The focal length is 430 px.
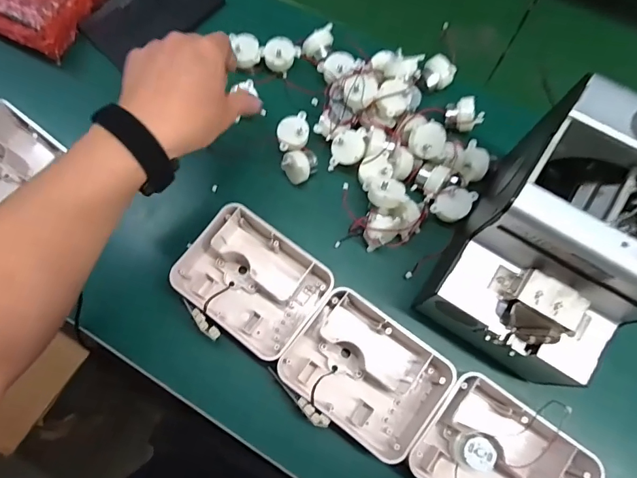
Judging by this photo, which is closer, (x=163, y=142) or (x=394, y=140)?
(x=163, y=142)

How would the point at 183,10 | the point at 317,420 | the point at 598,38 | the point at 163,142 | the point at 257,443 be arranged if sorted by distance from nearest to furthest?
the point at 163,142 < the point at 317,420 < the point at 257,443 < the point at 183,10 < the point at 598,38

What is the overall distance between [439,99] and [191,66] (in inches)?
11.39

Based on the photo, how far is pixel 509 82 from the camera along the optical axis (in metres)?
0.523

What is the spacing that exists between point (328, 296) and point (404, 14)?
0.517 metres

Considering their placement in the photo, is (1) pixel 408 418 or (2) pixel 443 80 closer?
(1) pixel 408 418

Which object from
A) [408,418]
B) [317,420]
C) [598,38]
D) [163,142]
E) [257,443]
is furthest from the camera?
[598,38]

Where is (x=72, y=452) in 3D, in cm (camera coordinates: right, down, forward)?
(-51.2, 44.1, 81.5)

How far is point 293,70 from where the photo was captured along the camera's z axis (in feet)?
1.622

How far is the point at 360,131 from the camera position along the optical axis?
1.451ft

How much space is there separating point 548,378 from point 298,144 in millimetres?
299

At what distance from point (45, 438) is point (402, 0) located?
1.017 metres

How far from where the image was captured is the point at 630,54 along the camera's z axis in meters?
0.609

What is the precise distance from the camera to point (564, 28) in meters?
0.608

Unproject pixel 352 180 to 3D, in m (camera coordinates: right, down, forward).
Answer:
(0.033, -0.060, 0.450)

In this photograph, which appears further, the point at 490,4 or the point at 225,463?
the point at 490,4

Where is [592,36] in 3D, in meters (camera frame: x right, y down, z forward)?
(0.348, -0.260, 0.610)

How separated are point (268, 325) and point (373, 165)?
0.188 m

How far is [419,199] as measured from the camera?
0.440 m

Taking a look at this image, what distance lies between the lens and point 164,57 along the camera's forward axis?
1.034 ft

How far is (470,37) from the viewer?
54.3 cm

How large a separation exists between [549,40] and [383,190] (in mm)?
381

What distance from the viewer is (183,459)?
16.04 inches
